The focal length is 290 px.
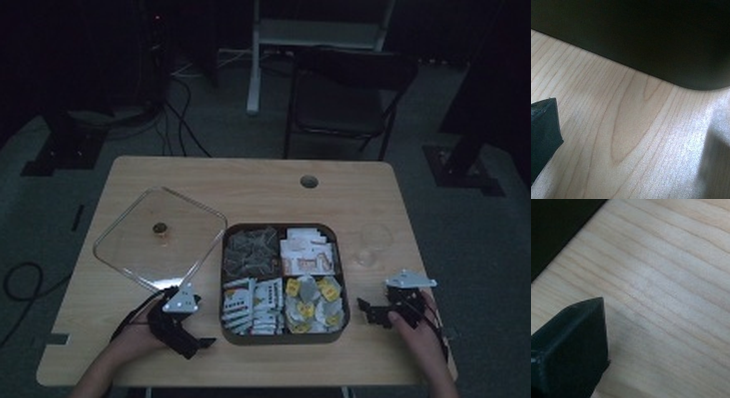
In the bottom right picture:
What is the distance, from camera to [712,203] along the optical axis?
0.130 m

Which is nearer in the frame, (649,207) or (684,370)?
(684,370)

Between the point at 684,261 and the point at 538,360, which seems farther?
the point at 684,261

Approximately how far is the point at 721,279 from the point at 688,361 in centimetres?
3.6

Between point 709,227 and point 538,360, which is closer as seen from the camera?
point 538,360

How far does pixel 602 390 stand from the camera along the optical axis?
100 millimetres

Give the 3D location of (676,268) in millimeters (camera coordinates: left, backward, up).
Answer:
(-19, -117, 12)

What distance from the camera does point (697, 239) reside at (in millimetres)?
122

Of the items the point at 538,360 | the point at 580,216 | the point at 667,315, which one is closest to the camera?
the point at 538,360

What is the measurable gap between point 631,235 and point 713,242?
0.036 meters

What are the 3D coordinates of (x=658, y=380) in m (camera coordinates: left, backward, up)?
(-0.010, -0.097, -0.027)

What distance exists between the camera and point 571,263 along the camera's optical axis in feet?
0.419

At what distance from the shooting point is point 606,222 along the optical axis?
13.6 cm

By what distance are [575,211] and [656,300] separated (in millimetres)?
51

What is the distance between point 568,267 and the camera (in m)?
0.127

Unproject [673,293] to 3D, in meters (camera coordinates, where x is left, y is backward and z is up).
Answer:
(-0.017, -0.111, 0.002)

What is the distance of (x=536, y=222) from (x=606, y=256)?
0.028 meters

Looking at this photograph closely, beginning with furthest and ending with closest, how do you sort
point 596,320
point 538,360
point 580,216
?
point 580,216
point 596,320
point 538,360

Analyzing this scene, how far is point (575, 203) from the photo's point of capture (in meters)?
0.125

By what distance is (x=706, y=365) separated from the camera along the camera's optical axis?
96 millimetres

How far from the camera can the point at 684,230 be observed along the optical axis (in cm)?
12.5

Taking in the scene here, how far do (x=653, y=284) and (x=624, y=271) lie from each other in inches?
0.54
